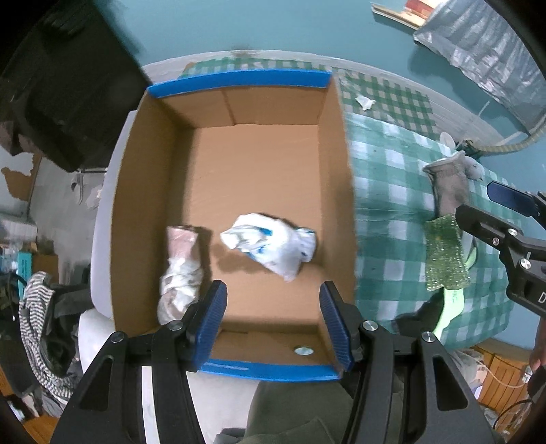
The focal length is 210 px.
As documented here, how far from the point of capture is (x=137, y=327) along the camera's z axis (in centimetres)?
18.7

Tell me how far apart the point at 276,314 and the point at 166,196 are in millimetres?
221

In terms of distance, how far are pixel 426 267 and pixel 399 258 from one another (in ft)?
0.185

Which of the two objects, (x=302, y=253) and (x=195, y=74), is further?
(x=195, y=74)

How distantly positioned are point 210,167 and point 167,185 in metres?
0.069

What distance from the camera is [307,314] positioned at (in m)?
0.253

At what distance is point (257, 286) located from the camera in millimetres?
259

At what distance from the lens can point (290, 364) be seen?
0.166 meters

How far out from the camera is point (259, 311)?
0.255 metres

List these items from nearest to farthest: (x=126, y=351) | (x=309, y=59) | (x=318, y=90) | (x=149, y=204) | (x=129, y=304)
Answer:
(x=126, y=351) < (x=129, y=304) < (x=318, y=90) < (x=149, y=204) < (x=309, y=59)

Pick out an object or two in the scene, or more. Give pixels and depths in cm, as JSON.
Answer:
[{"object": "box", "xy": [336, 191], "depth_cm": 20.0}]

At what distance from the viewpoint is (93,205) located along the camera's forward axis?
995mm

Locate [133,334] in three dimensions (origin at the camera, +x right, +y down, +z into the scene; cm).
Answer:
(-15.7, 11.8, 17.8)

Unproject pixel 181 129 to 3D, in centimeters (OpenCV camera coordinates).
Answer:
(-14.5, -16.0, 28.2)

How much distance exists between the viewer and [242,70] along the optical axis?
174 mm

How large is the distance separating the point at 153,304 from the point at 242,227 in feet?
0.517

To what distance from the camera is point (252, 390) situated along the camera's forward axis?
474mm

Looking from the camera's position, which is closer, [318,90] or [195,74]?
[318,90]
